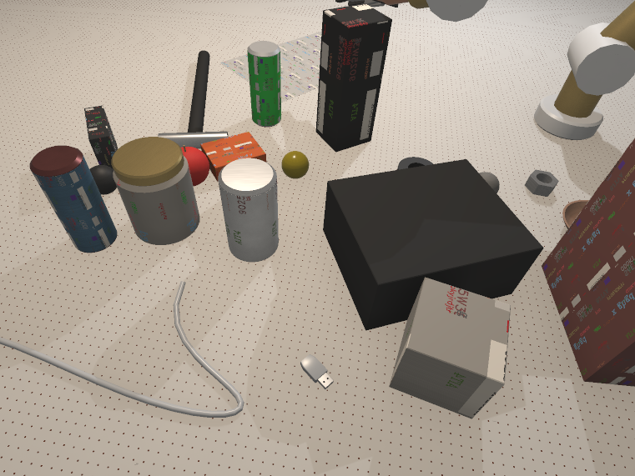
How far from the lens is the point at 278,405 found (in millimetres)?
416

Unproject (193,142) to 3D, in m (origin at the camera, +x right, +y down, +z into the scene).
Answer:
(-0.203, -0.155, 0.672)

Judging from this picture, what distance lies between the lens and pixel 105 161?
1.991ft

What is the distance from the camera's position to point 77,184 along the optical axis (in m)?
0.456

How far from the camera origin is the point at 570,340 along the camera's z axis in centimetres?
48.0

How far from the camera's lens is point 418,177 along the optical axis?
1.726ft

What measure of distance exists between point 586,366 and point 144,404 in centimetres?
46.2

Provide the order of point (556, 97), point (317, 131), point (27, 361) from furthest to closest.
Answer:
1. point (556, 97)
2. point (317, 131)
3. point (27, 361)

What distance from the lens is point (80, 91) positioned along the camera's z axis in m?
0.793

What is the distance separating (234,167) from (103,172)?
23.1 cm

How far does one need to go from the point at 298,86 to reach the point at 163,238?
1.556ft

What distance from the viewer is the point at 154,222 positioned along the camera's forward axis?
0.507 m

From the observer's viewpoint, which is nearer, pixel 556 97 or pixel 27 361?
pixel 27 361

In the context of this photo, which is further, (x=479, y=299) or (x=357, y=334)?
(x=357, y=334)

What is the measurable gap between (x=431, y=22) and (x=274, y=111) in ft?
2.191

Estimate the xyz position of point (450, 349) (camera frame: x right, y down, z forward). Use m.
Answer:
(0.119, 0.100, 0.371)

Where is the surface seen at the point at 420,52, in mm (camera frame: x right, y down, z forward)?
(248, -447, 992)

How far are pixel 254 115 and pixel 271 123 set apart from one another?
32 millimetres

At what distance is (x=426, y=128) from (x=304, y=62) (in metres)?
0.335

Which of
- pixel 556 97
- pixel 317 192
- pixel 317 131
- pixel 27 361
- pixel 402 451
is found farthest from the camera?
pixel 556 97

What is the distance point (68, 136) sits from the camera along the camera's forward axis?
69.5cm

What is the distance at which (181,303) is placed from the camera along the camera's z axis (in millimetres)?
489
